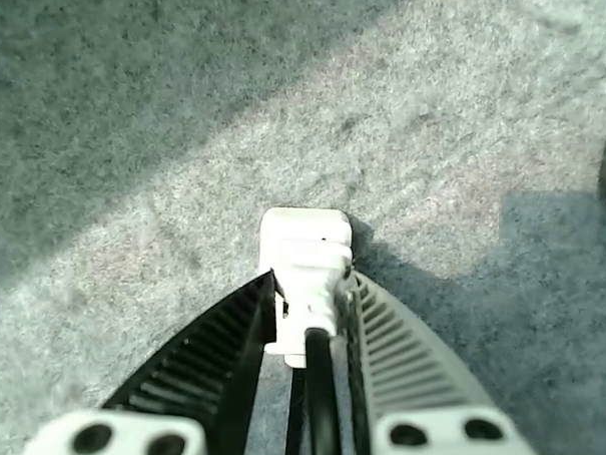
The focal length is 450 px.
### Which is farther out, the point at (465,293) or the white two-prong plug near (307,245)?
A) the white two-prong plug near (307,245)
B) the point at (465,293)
B)

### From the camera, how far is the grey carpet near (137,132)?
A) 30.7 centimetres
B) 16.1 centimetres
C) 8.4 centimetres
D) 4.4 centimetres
B)

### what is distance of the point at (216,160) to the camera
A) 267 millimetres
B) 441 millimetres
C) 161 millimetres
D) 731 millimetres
C)

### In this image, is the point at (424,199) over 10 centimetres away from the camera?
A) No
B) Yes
B)

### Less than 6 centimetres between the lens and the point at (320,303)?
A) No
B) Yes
A)

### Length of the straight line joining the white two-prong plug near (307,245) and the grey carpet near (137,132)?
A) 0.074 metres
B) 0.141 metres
A)

